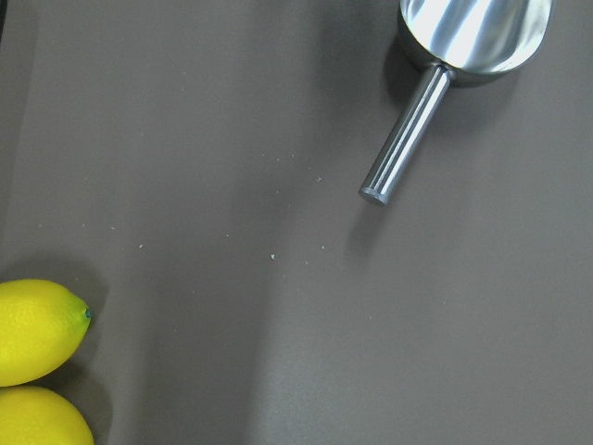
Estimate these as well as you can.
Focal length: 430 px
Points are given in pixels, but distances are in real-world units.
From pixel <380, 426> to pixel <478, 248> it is 6in.
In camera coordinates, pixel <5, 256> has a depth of 13in.
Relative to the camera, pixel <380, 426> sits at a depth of 12in.
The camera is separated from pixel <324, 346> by 12in.
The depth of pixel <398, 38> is 11in.
